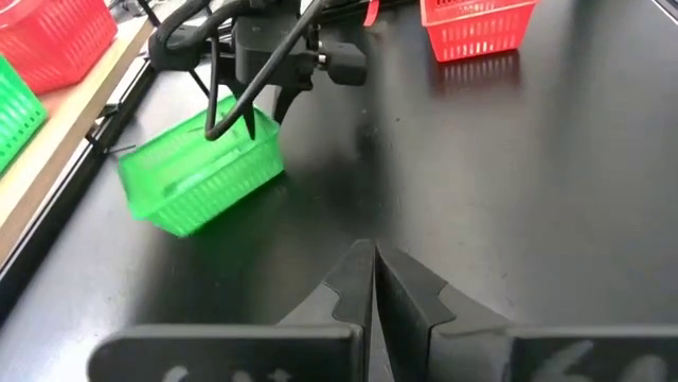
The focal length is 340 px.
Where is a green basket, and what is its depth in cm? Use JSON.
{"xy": [180, 159], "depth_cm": 40.3}
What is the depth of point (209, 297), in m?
0.32
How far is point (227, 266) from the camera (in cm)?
34.2
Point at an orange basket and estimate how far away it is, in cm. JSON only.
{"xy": [474, 27], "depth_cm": 39.1}
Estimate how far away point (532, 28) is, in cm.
46.7
